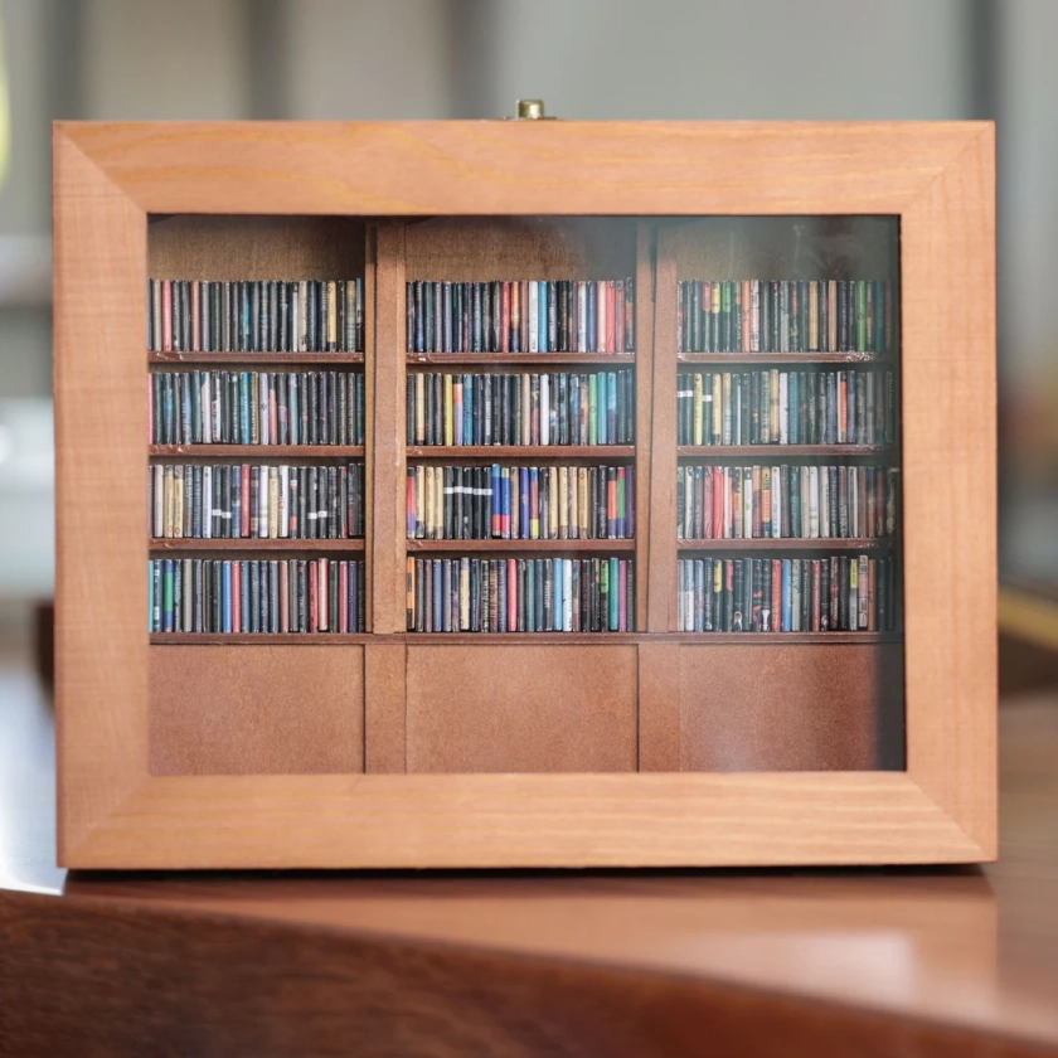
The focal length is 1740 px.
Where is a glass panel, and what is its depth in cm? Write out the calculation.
Location: (524, 488)
Endpoints: (153, 481), (896, 494)
Size in pixels = √((896 - 153)² + (494 - 481)²) = 743 px
Real size ≈ 16.2 cm
Distance = focal length · real size / size in pixels = 1740 · 16.2 / 743 = 37.9 cm
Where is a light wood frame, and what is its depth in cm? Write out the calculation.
Location: (527, 801)
Endpoints: (61, 505), (993, 493)
Size in pixels = √((993 - 61)² + (505 - 493)²) = 932 px
Real size ≈ 20.1 cm
Distance = focal length · real size / size in pixels = 1740 · 20.1 / 932 = 37.5 cm
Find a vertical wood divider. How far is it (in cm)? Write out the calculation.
Location: (388, 435)
Endpoints: (388, 631), (392, 223)
Size in pixels = √((392 - 388)² + (631 - 223)²) = 408 px
Real size ≈ 8.9 cm
Distance = focal length · real size / size in pixels = 1740 · 8.9 / 408 = 38.0 cm
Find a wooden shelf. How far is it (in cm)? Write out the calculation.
Location: (528, 637)
Endpoints: (150, 637), (901, 637)
Size in pixels = 901 - 150 = 751 px
Real size ≈ 16.4 cm
Distance = focal length · real size / size in pixels = 1740 · 16.4 / 751 = 38.0 cm
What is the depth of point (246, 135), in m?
0.373
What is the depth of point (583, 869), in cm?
38.0
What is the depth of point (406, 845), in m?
0.373
